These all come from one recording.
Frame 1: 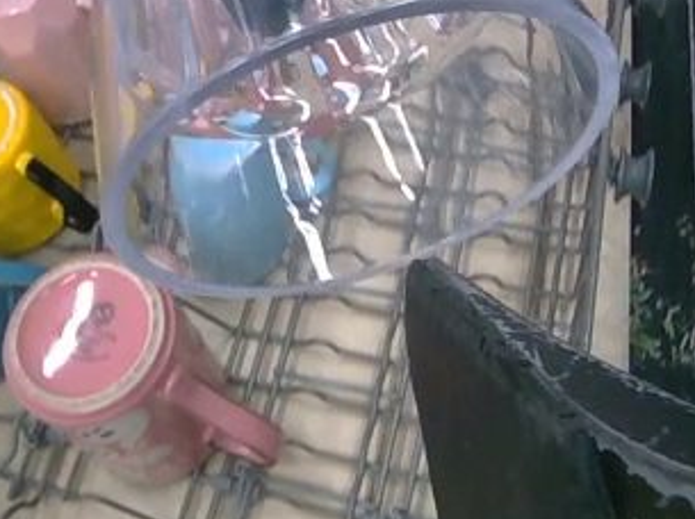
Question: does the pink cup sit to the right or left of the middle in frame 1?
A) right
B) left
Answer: B

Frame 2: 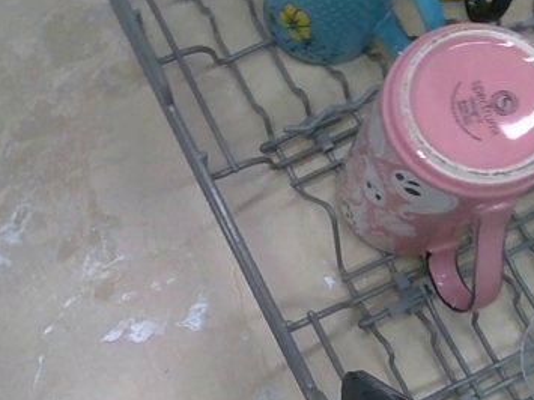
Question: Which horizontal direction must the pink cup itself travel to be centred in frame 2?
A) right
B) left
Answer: B

